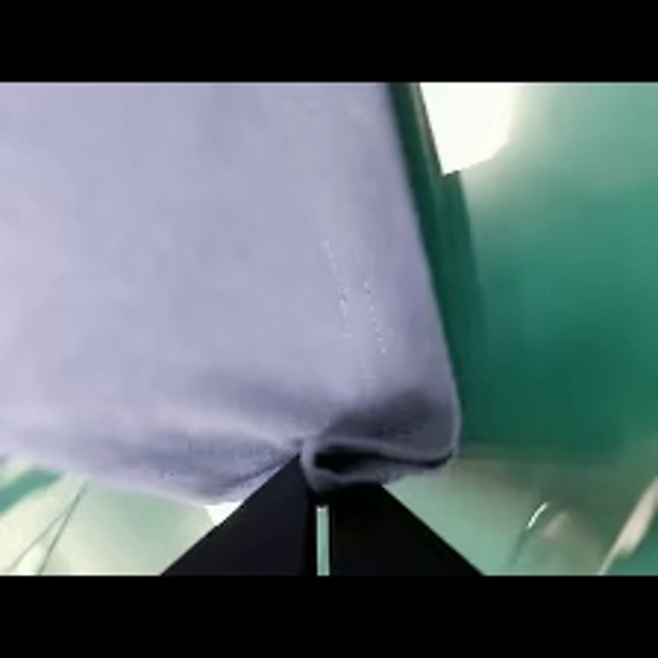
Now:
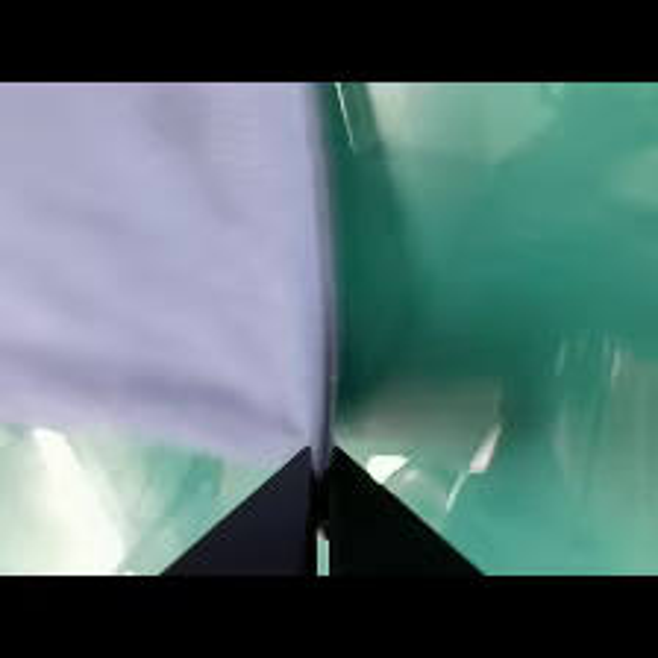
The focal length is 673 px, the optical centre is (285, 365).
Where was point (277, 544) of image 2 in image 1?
on the gripper
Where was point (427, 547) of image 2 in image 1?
on the gripper
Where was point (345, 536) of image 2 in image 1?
on the gripper
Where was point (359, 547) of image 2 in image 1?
on the gripper
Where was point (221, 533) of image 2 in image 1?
on the gripper
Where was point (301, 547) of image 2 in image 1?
on the gripper
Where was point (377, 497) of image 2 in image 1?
on the gripper
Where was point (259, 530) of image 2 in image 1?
on the gripper
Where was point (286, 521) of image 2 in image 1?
on the gripper
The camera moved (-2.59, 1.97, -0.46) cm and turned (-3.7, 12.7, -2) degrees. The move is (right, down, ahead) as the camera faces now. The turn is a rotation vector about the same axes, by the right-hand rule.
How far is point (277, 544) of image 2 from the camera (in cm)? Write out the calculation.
In image 1: it moves with the camera, so can't triangulate
Estimated depth ~ 11.3 cm
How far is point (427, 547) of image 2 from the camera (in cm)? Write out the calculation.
In image 1: it moves with the camera, so can't triangulate
Estimated depth ~ 11.2 cm
